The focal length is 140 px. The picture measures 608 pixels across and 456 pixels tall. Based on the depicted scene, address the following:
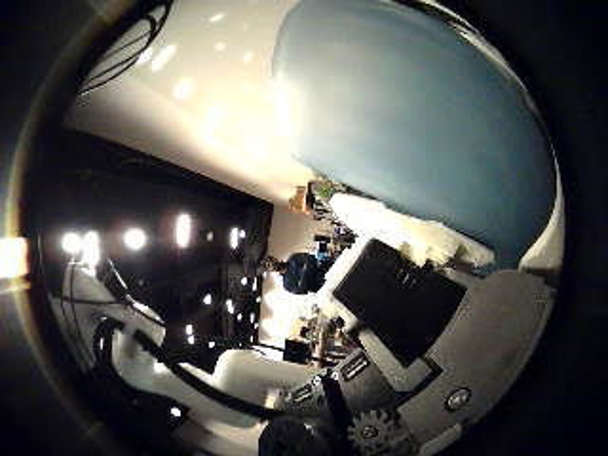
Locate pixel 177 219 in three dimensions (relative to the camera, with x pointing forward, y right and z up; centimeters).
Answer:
(235.4, -249.1, 10.2)

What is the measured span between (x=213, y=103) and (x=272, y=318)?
6.597 meters

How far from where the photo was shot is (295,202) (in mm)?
2802

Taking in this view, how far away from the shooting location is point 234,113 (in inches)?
34.34

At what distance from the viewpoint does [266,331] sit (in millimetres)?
5243

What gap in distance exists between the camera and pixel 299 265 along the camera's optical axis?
1.597m

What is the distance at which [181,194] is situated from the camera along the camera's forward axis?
2.380 meters

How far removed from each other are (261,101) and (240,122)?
0.333 metres

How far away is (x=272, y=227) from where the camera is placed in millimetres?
5862

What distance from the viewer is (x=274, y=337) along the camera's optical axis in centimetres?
514.3

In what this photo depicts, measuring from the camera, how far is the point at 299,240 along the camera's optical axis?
18.305ft

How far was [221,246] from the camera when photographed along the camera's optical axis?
3.603 meters

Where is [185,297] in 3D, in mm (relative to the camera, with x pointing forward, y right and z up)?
(2469, -2610, -1626)

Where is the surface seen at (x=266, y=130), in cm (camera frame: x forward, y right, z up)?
(110.3, -30.4, 81.3)
